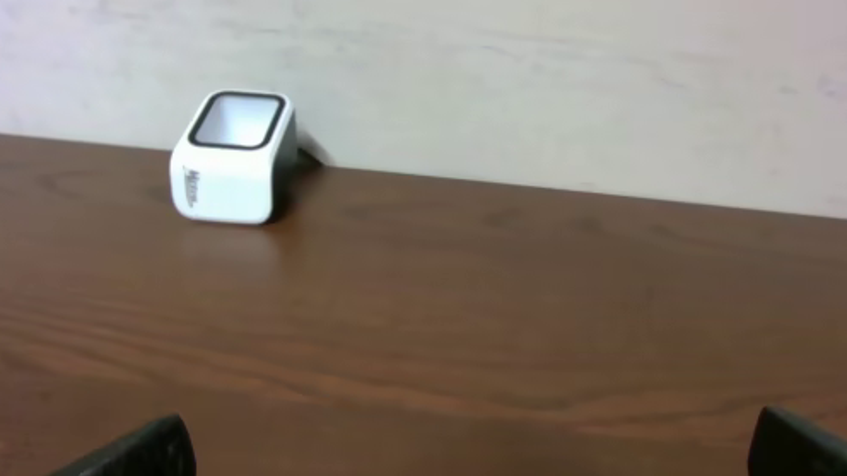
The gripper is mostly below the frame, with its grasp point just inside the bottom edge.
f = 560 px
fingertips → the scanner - 0.425 m
